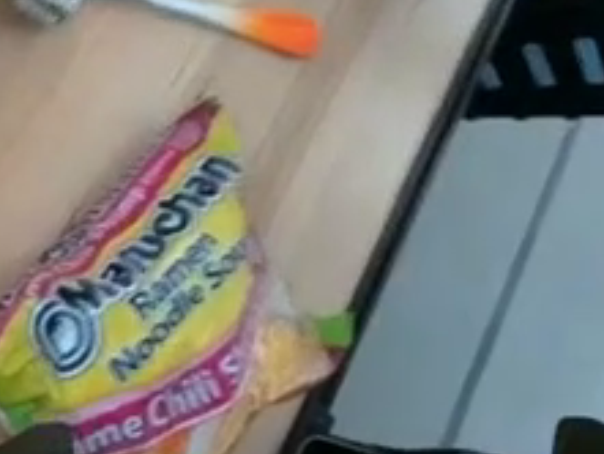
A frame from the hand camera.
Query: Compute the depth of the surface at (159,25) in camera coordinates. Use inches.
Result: 12 in.
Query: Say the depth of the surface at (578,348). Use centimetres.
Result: 286 cm.
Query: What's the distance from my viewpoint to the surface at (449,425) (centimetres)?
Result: 225 cm.
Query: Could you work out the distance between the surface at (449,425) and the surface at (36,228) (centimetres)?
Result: 209 cm.
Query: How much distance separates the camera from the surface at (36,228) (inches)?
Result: 11 in.
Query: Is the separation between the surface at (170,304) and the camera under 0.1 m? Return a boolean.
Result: False
